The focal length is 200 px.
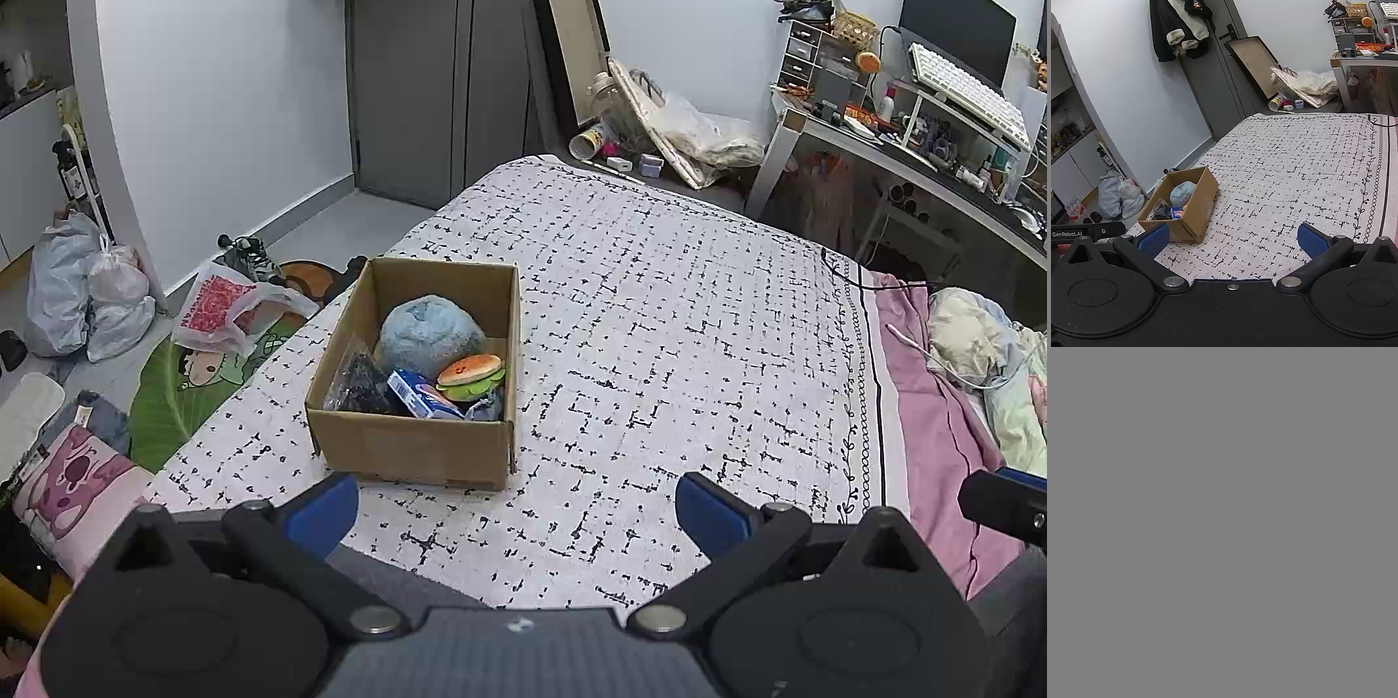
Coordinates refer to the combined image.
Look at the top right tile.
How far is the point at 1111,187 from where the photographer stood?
1522 mm

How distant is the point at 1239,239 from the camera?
408 mm

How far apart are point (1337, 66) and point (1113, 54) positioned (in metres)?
1.499

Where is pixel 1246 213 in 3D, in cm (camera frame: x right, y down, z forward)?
(5.2, 9.6, 47.2)

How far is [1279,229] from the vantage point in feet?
1.265

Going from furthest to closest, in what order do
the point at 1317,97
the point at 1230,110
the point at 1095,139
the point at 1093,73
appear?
the point at 1095,139, the point at 1230,110, the point at 1093,73, the point at 1317,97

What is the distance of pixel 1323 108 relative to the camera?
817 mm

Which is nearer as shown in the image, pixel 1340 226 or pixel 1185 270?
pixel 1340 226

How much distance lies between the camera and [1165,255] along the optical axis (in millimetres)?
460

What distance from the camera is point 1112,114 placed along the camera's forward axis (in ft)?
4.243

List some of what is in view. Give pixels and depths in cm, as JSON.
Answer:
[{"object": "blue ball", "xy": [1183, 191], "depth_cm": 53.6}]

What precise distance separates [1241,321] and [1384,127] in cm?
71.8

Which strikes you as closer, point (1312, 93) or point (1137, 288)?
point (1137, 288)

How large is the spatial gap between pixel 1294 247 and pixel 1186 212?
23.7 cm

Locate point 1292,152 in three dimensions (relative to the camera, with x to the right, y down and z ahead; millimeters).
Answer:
(209, -64, 586)

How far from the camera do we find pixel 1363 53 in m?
0.496

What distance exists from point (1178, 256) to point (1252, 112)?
4.443 ft

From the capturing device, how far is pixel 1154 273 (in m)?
0.060
